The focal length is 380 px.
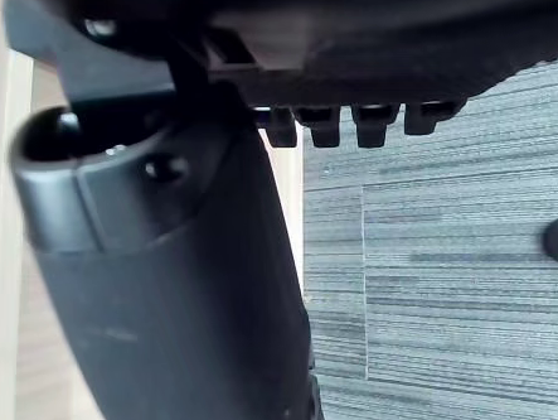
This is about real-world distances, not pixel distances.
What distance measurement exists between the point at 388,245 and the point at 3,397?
0.494 meters

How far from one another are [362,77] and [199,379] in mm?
54

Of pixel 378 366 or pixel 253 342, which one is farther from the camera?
pixel 378 366

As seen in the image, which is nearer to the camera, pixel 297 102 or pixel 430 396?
pixel 297 102

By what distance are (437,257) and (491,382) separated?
188 millimetres

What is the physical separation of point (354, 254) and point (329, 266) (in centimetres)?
5.3

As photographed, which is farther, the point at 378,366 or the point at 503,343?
the point at 378,366

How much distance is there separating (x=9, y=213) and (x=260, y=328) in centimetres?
31.6

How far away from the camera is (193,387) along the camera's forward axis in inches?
2.50

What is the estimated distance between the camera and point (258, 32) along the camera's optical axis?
0.164 feet

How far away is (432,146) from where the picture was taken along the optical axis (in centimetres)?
58.5

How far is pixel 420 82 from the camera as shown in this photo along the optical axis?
62mm

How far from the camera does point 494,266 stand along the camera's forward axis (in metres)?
0.526

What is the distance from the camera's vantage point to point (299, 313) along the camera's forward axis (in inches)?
3.12

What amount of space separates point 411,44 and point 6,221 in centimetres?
34.2

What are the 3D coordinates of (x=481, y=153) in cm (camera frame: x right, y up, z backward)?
(30.8, 8.6, -54.4)

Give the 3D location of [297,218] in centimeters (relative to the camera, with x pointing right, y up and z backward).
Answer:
(3.6, -1.6, -69.9)

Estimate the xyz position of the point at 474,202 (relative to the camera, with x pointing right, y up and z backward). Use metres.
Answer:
(0.295, 0.011, -0.546)

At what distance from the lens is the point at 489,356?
522mm

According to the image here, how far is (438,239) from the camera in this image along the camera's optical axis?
569mm

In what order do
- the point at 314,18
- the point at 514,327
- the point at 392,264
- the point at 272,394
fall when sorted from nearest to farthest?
the point at 314,18 → the point at 272,394 → the point at 514,327 → the point at 392,264

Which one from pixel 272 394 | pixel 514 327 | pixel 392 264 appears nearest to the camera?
pixel 272 394

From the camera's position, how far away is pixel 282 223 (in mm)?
75
